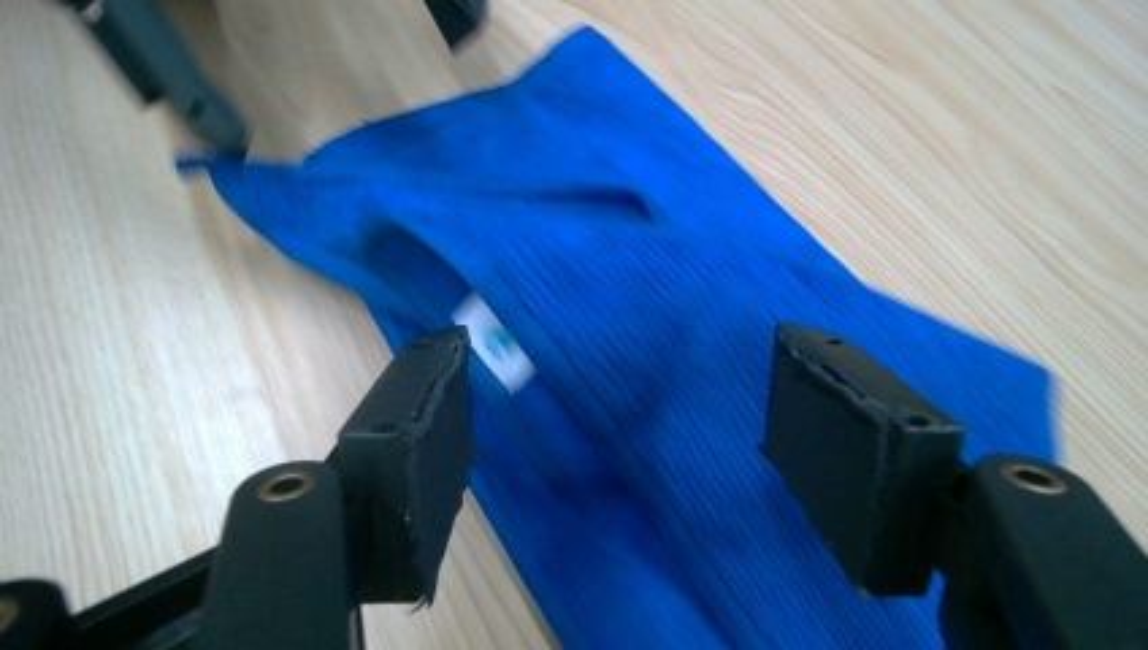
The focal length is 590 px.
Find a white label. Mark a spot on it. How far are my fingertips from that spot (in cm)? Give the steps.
Where the fingertips would meet: pixel (619, 370), depth: about 11.2 cm
White label: pixel (499, 353), depth: about 16.5 cm
Ahead = object depth - fingertip depth = 16.5 - 11.2 = 5.3 cm
Right of the fingertips: about -2.9 cm
Down from the fingertips: about -0.1 cm
Total distance = sqrt(ahead^2 + right^2 + down^2) = sqrt(5.3^2 + (-2.9)^2 + (-0.1)^2) = 6.0 cm
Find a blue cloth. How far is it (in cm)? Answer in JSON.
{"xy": [548, 196], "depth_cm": 19.3}
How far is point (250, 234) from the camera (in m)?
0.181
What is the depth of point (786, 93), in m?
0.236
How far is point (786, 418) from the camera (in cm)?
9.4
